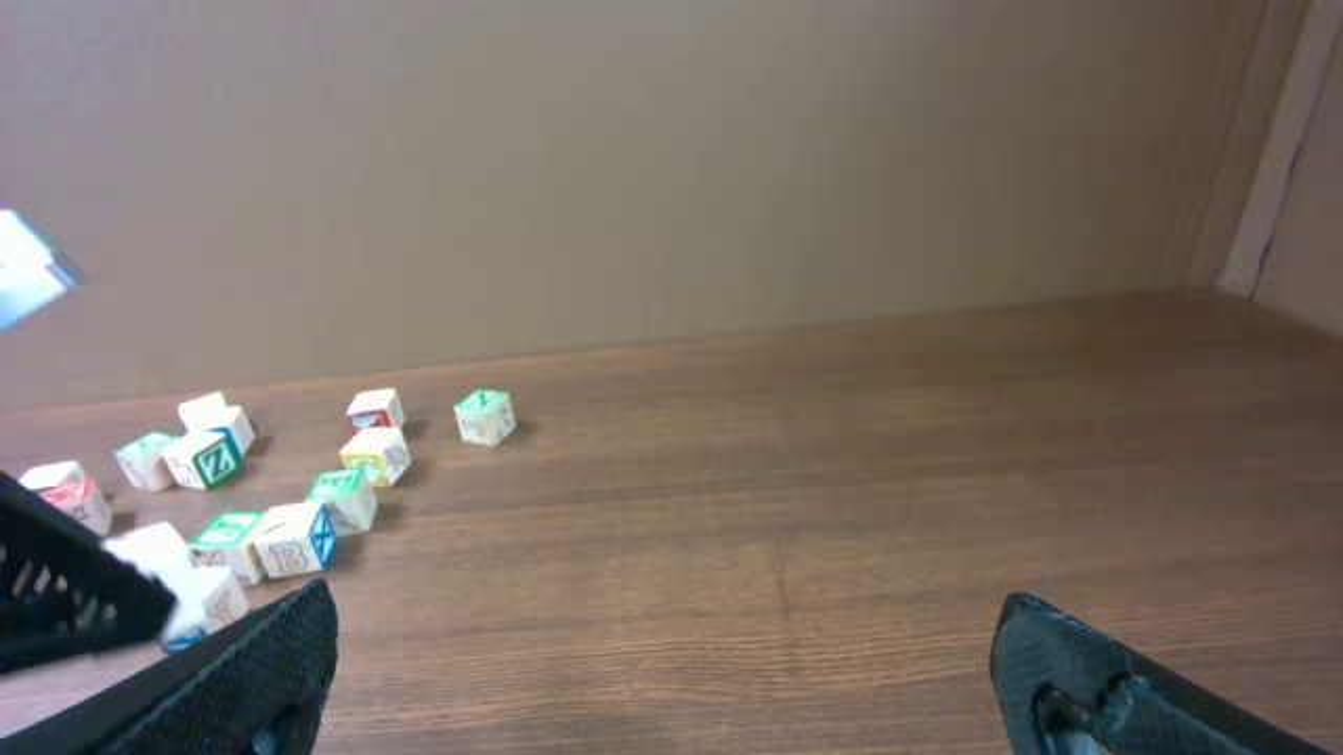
<question>After a quarter turn to the right, which edge would the pale cube at (x=296, y=531) be closer to, the top or bottom? Format: JSON</question>
<answer>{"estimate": "top"}</answer>
<question>If every pixel's x were replaced by width minus x, which side would the pale cube at (x=296, y=531) land on, left or right? Format: JSON</question>
<answer>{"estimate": "right"}</answer>
